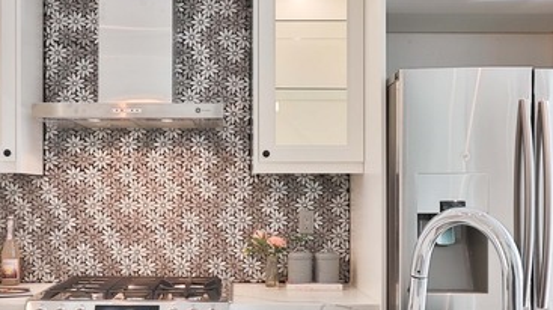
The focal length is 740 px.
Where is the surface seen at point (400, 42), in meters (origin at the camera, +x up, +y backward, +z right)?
(0.52, -3.47, 0.56)

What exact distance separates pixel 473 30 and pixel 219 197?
1.38 meters

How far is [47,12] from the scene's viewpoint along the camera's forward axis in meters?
3.29

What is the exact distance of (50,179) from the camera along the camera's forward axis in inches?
129

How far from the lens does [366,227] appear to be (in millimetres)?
3019

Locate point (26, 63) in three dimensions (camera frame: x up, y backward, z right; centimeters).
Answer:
(38, -299, -105)

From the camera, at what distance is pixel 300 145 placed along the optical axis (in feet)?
9.93

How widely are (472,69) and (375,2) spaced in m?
0.45

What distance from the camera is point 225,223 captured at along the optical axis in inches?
133

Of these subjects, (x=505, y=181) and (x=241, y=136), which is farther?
(x=241, y=136)

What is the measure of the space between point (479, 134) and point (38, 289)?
1851 mm

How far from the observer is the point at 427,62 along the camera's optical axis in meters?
3.47

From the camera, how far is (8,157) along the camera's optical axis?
2.88 metres

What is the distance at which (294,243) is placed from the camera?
3.39 metres

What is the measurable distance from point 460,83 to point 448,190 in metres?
0.37

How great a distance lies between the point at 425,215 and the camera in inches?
104

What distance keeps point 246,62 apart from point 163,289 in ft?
3.62

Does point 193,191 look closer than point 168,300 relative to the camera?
No

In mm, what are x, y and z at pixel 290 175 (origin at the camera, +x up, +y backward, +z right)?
(-93, -3403, 57)

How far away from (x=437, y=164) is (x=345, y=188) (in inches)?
32.4

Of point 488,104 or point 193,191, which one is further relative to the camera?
point 193,191
